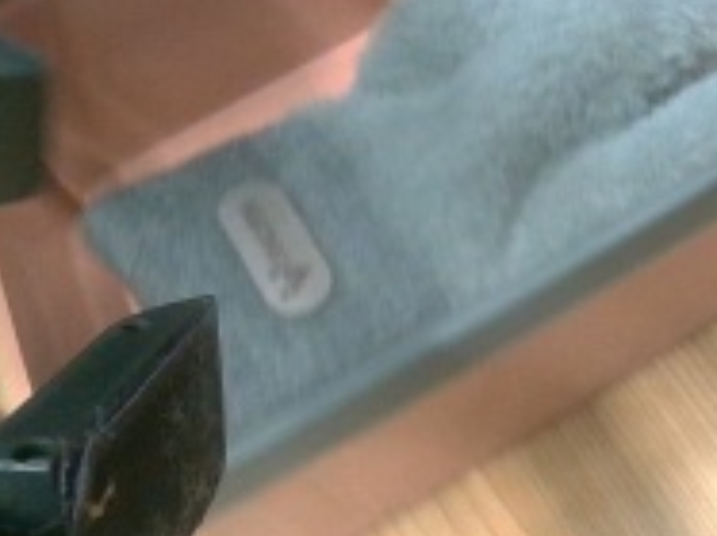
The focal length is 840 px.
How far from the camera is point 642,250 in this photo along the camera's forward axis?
0.515 ft

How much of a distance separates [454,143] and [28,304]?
0.129m

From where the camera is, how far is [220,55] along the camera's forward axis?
1.018 feet

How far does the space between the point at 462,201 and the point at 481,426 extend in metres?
0.060

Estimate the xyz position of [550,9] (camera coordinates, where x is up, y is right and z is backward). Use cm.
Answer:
(7.1, 5.3, -22.9)

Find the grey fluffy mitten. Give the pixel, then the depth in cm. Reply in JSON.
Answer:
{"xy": [554, 86], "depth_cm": 22.2}

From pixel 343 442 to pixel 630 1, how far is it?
147 millimetres

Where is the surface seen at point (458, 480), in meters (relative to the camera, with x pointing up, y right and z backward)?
(-0.059, 0.028, -0.226)

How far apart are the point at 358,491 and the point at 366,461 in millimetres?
17

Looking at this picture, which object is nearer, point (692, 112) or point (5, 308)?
point (692, 112)

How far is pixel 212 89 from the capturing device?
31.8 cm

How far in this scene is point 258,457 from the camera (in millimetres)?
149

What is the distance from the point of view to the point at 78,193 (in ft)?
1.049

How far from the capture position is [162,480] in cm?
7.7

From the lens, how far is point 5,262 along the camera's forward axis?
25.3cm

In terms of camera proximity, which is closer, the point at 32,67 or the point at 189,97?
the point at 32,67

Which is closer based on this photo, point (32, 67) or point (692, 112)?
point (32, 67)

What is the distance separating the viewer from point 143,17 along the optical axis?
0.955 feet
